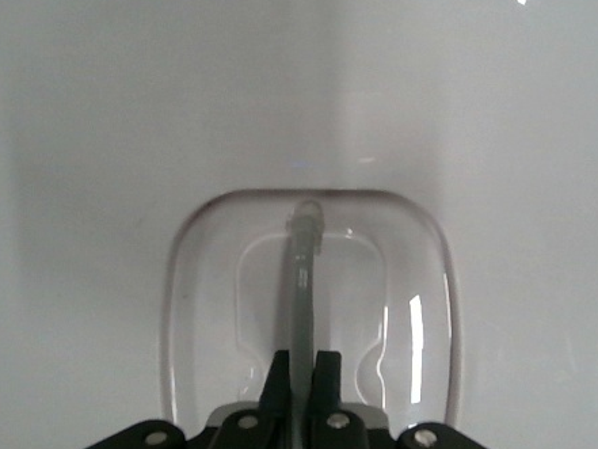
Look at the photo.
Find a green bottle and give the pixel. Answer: No green bottle visible
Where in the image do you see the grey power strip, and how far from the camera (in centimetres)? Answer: Can't see any grey power strip
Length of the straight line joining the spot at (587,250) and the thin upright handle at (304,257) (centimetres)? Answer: 9.4 centimeters
